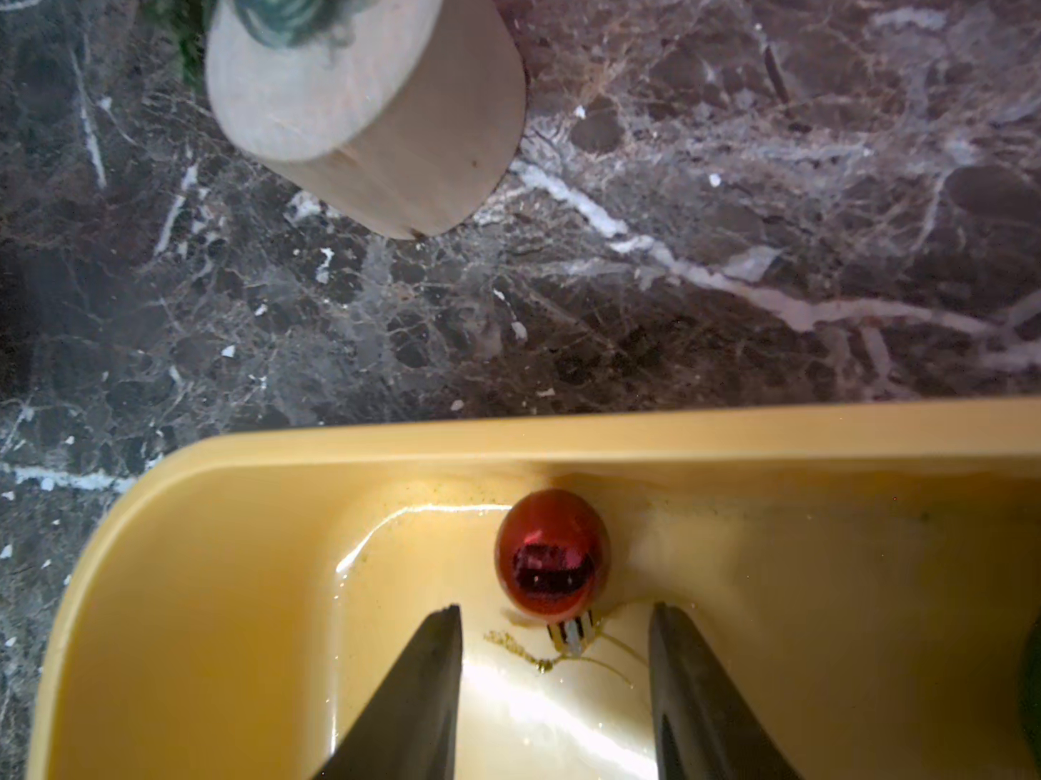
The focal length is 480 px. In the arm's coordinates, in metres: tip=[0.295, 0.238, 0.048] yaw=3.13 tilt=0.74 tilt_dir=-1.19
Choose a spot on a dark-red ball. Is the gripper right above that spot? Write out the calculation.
Dark-red ball: at (553, 553)
Where the gripper would land: (568, 621)
Offset right in the image ≈ -0.002 m
Offset up in the image ≈ 0.014 m
Image right, in the arm's axes = (cos(yaw), sin(yaw)) = (cos(3.13), sin(3.13)) = (-1.000, 0.012)
Image up, in the arm's axes = (-sin(yaw), cos(yaw)) = (-0.012, -1.000)
Move = offset right × image right + offset up × image up = -0.002 × (-1.000, 0.012) + 0.014 × (-0.012, -1.000) = (0.002, -0.014) m
New position = tip + move = (0.295, 0.238) + (0.002, -0.014) = (0.297, 0.224) m
Distance to move = √(0.002² + (-0.014)²) = 0.014 m
Lined up (within 0.02 m)? 0.014 < 0.02, so yes
